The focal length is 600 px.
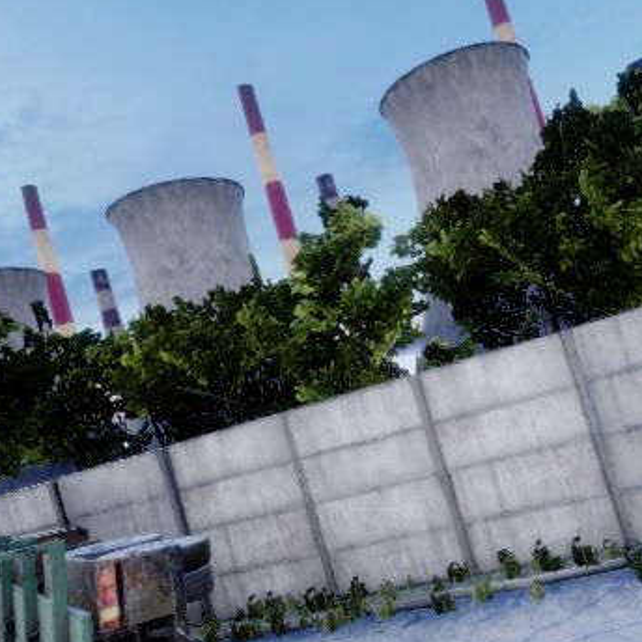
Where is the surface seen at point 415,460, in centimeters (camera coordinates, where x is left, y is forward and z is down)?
(-177, 1077, 255)

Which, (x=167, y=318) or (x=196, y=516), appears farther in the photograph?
(x=167, y=318)

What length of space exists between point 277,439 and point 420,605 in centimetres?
407

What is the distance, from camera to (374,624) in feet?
32.2

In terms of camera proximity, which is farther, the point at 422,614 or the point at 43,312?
the point at 43,312

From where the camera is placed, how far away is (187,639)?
6.46 meters

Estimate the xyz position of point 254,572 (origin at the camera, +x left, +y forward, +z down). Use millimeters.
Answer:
(1249, 12213, 5034)

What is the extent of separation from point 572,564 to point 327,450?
4.75m

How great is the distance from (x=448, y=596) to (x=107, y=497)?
306 inches

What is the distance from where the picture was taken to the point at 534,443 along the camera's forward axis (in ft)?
32.6

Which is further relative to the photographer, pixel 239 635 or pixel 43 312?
pixel 43 312

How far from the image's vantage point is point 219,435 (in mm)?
12485

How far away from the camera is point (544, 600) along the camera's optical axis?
8639 mm

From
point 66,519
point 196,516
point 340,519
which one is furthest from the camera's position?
point 66,519

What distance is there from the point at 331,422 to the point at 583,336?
4.87 m

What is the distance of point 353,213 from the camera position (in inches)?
526

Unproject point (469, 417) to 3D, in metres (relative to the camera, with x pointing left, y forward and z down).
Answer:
(-2.69, 10.40, 1.73)

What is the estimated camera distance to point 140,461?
13.1 metres

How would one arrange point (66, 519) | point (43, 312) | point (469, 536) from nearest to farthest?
point (469, 536)
point (66, 519)
point (43, 312)

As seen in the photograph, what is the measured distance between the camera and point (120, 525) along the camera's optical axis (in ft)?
43.9

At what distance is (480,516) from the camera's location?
1035 centimetres

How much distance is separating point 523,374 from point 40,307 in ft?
55.3

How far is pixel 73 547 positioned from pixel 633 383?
9010 millimetres
